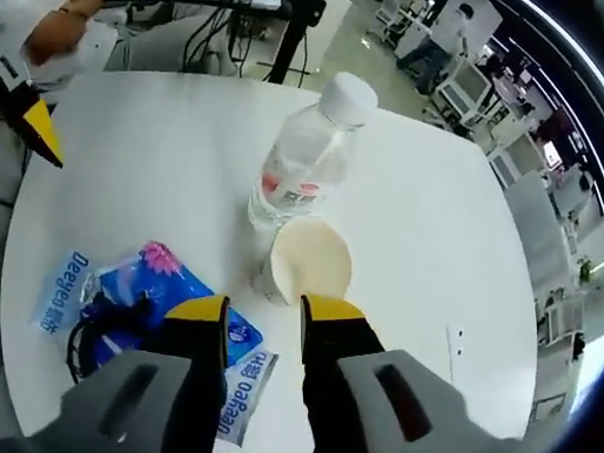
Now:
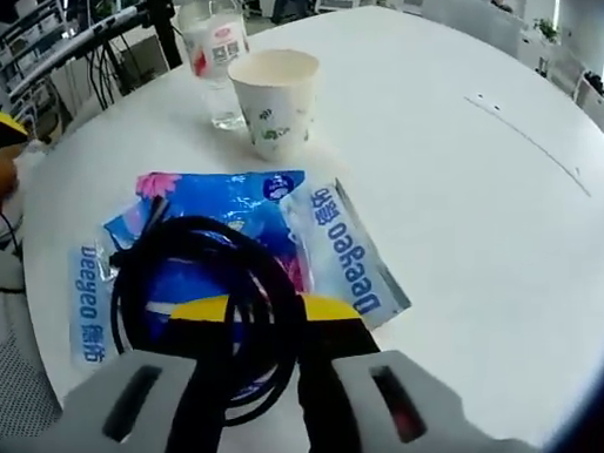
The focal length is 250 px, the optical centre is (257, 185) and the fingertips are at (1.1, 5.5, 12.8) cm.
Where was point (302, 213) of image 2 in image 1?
[237, 359]
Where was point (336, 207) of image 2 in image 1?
[258, 373]
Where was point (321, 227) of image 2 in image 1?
[240, 375]
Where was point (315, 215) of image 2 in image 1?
[244, 366]
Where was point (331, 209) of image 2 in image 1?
[254, 372]
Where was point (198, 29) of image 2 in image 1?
[287, 160]
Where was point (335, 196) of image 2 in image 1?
[264, 366]
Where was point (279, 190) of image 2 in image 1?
[237, 335]
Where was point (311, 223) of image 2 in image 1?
[237, 368]
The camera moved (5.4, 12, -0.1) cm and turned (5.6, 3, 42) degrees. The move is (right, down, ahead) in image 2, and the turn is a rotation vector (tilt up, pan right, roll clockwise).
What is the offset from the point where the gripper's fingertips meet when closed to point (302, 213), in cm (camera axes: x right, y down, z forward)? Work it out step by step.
Match in image 1: (237, 359)
Lens distortion: too large to triangulate
Estimated depth ≈ 15.7 cm
Right of the camera = (x − centre x) × depth ÷ focal length = (302 − 257) × 15.7 ÷ 250 = 2.8 cm
Down from the camera = (y − centre y) × depth ÷ focal length = (213 − 185) × 15.7 ÷ 250 = 1.8 cm
From the fingertips = (right, down, depth) − fingertips = (2.8, 1.8, 15.7) − (1.1, 5.5, 12.8) = (1.7, -3.7, 2.9) cm
If I closed now, would that point be between the fingertips? no
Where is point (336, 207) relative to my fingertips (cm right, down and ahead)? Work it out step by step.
Match in image 1: (258, 373)
Lens distortion: too large to triangulate
Estimated depth ≈ 15.0 cm
Right of the camera ≈ 4.9 cm
Down from the camera ≈ 1.4 cm
From the fingertips = (right, down, depth) − fingertips = (4.9, 1.4, 15.0) − (1.1, 5.5, 12.8) = (3.8, -4.1, 2.2) cm
If I closed now, would that point be between the fingertips? no
